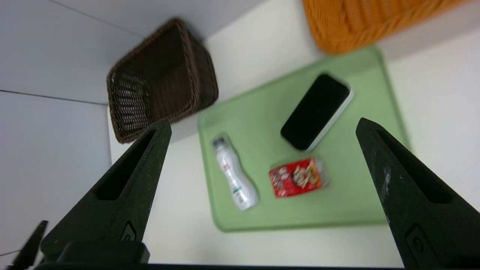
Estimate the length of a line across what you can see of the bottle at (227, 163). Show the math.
True size ≈ 15.2 cm
Opposite edges: (215, 138), (250, 207)
Apparent size = √((250 - 215)² + (207 - 138)²) = 77 px
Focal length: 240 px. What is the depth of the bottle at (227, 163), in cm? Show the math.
Distance from the camera = focal length × true size / apparent size = 240 × 15.2 / 77 = 47.4 cm
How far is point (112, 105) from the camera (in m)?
0.60
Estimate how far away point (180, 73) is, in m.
0.61
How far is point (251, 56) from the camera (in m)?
0.50
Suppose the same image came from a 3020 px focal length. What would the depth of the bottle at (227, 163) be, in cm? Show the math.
Distance from the camera = focal length × true size / apparent size = 3020 × 15.2 / 77 = 596.2 cm
